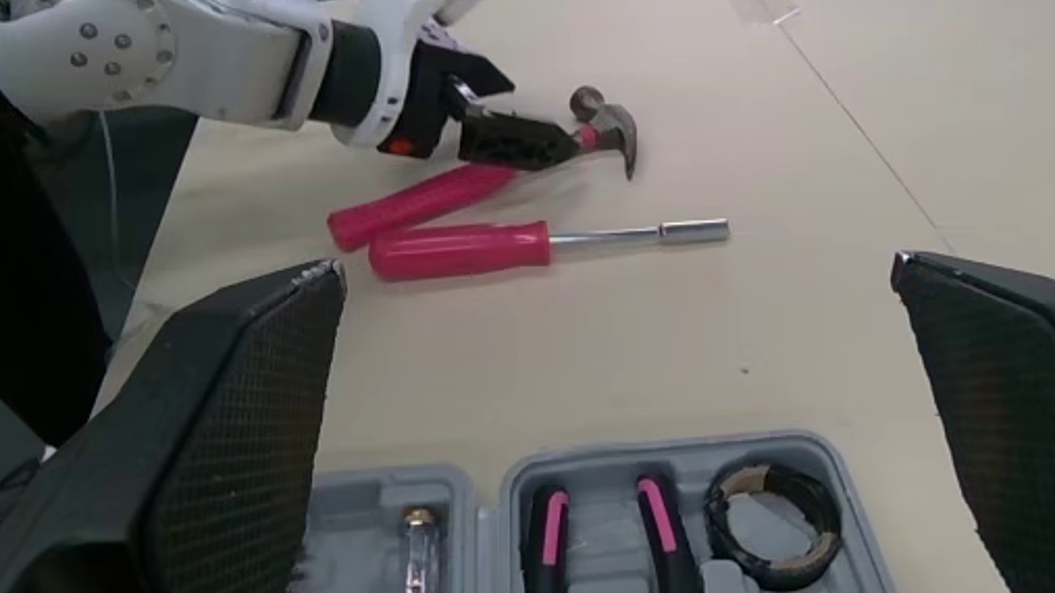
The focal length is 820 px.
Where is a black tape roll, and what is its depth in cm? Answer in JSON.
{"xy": [748, 475], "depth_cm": 28.0}
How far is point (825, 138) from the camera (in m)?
0.470
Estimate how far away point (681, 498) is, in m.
0.280
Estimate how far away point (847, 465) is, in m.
0.300
